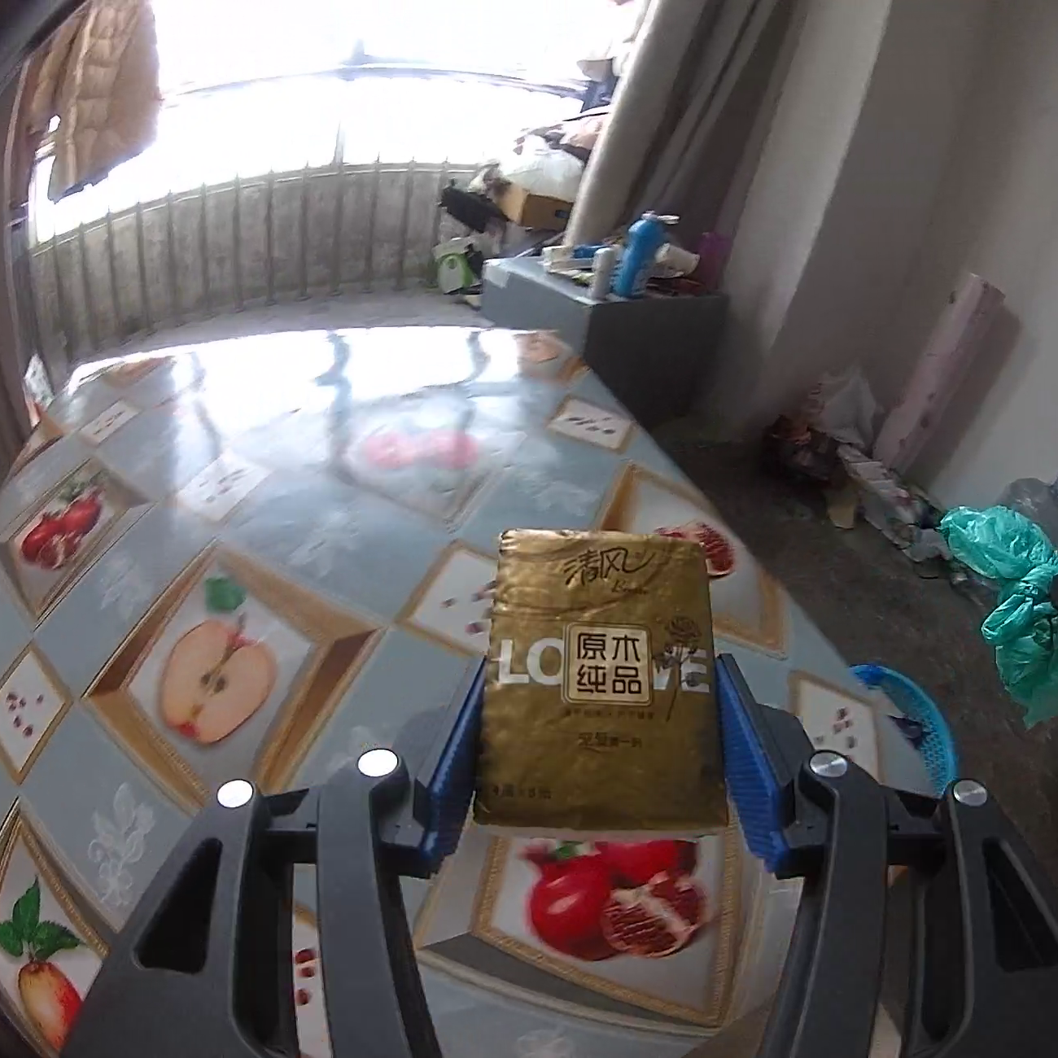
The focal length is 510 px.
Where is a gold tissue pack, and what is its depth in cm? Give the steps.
Location: (599, 651)
Opposite edges: (486, 681), (713, 682)
Span in pixels = √((713 − 486)² + (682 − 681)²) = 227 px
Actual span ≈ 5.1 cm
Distance from the camera = focal length × actual span / span in pixels = 510 × 5.1 / 227 = 11.5 cm
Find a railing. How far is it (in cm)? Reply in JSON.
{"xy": [229, 237], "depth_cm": 129.9}
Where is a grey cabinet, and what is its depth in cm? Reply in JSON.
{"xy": [652, 343], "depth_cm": 108.6}
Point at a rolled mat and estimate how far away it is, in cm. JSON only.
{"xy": [945, 366], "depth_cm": 111.0}
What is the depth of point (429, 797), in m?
0.075
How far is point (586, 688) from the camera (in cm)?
10.8
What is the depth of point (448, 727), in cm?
9.2
